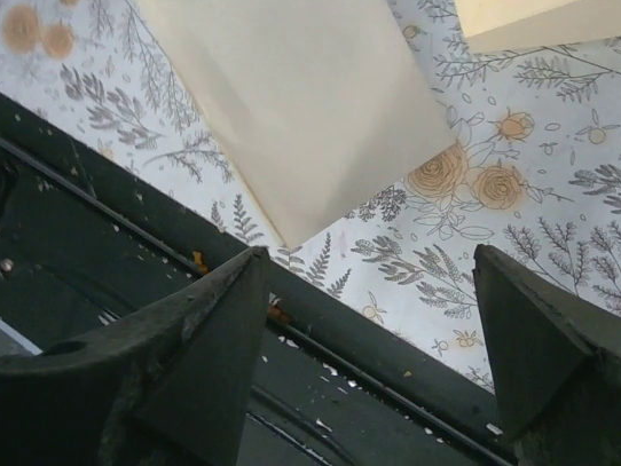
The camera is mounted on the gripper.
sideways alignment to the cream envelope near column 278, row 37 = Left 3.7 cm
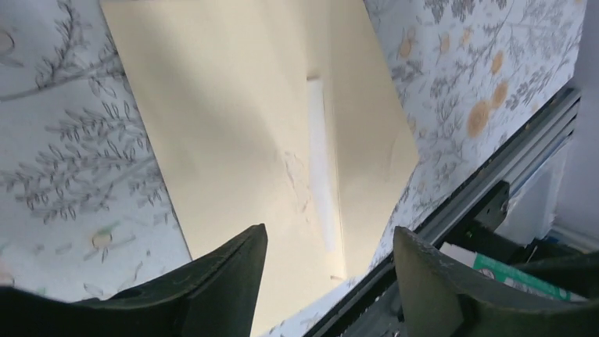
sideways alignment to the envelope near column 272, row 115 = Left 3.3 cm
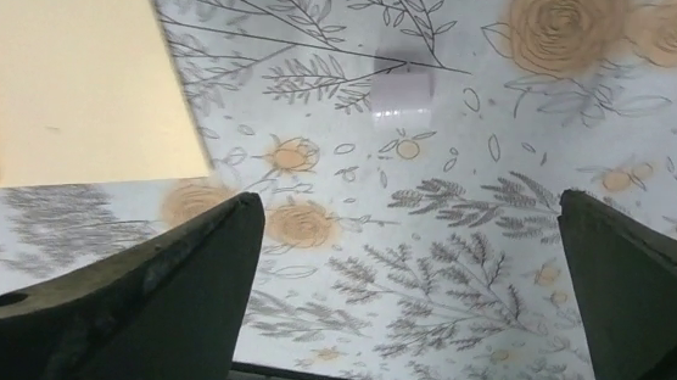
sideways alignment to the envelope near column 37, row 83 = Left 14.1 cm
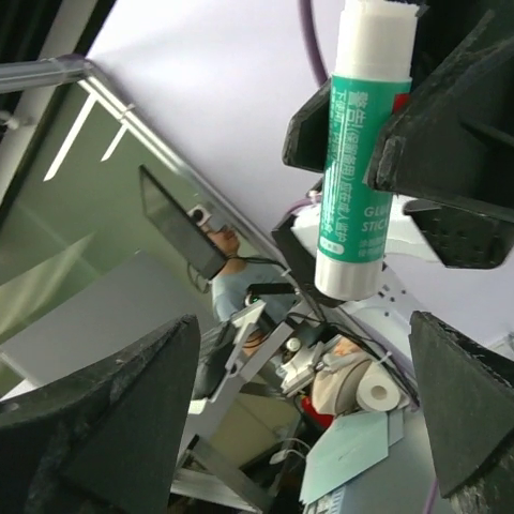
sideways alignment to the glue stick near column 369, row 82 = Right 1.6 cm
